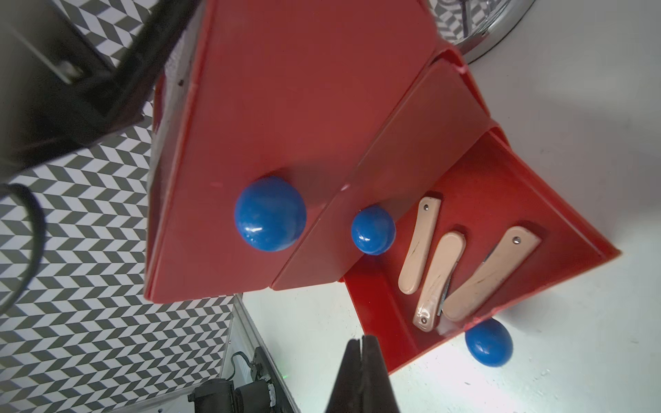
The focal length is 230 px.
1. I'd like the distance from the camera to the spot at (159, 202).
4.3 inches
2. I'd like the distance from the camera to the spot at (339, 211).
5.8 inches
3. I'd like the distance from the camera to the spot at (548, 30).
7.6 inches
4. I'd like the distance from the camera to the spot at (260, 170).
4.0 inches
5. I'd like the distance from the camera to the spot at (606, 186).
6.2 inches
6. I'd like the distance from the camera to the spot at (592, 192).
6.4 inches
